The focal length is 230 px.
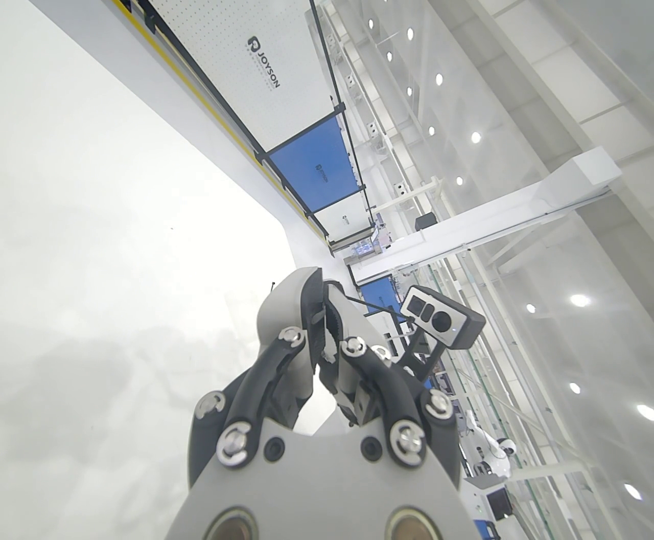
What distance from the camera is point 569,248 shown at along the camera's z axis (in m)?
2.717

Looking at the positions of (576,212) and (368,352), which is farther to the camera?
(576,212)

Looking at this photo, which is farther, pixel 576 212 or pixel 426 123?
pixel 426 123

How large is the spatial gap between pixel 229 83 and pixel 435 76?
150.05 inches

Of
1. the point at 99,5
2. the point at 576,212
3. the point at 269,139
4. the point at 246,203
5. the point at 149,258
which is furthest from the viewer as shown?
the point at 576,212

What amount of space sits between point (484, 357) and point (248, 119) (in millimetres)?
5335

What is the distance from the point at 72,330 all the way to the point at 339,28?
6024 millimetres

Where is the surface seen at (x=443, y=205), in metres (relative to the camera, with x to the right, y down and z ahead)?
(2.266, -1.228, 4.137)

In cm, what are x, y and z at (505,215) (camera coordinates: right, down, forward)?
(214.3, -66.6, 261.9)

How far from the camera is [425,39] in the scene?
3517 mm

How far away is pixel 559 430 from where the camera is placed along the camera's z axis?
11.212 feet

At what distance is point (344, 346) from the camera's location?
88mm

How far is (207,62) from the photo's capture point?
4.208ft

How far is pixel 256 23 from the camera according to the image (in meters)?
1.184

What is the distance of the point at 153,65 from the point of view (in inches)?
45.22

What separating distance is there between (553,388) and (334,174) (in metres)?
4.519

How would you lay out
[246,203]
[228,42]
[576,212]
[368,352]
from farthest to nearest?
1. [576,212]
2. [228,42]
3. [246,203]
4. [368,352]

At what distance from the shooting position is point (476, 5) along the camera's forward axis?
2.802 meters

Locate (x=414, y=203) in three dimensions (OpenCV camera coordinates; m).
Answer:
(1.785, -1.290, 4.247)

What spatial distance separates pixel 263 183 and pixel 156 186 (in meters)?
1.745

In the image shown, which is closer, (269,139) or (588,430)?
(269,139)

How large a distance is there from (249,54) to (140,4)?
49.3 cm

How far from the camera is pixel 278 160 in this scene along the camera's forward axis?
1.899 m
